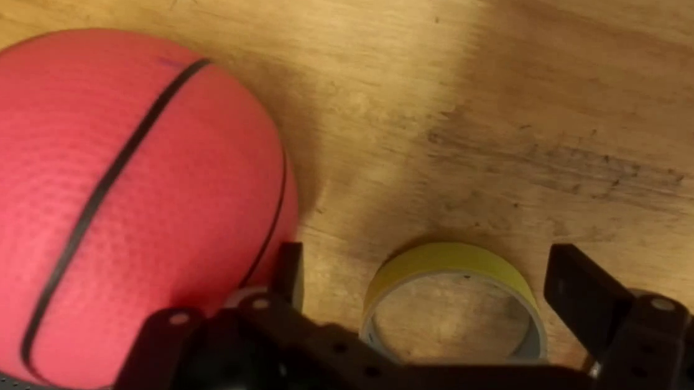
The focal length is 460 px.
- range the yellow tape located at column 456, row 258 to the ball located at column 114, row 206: 14 centimetres
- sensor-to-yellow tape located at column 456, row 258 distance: 20 centimetres
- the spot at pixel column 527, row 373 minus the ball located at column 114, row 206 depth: -2 centimetres
